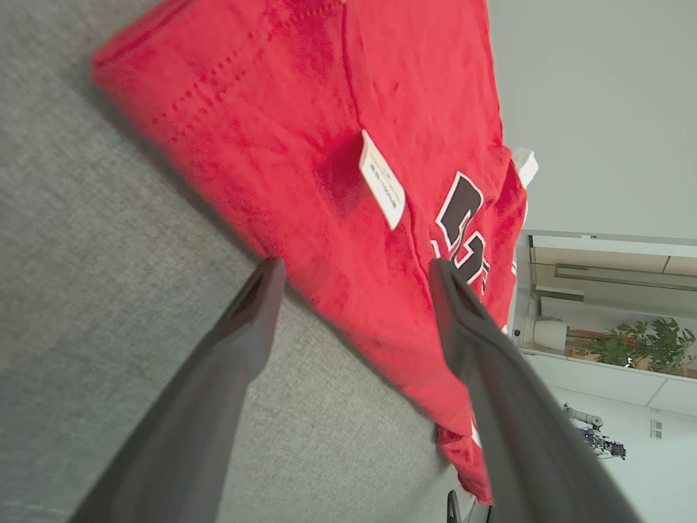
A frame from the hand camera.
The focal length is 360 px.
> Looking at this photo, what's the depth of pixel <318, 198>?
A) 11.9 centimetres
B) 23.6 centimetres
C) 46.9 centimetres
A)
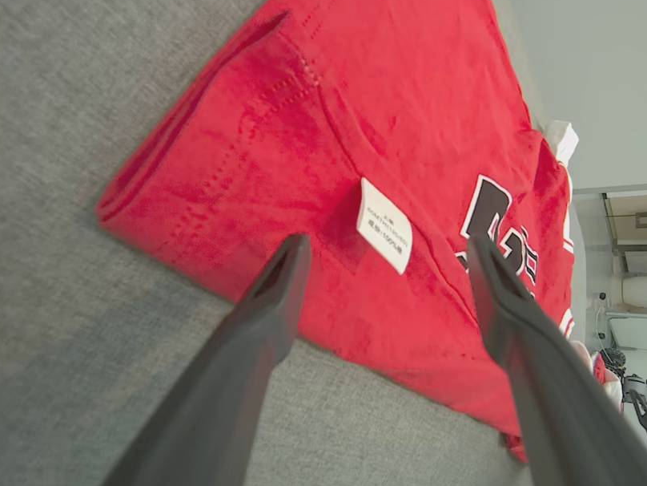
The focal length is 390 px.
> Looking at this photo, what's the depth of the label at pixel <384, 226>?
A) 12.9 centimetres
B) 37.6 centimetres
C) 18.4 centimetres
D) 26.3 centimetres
A)
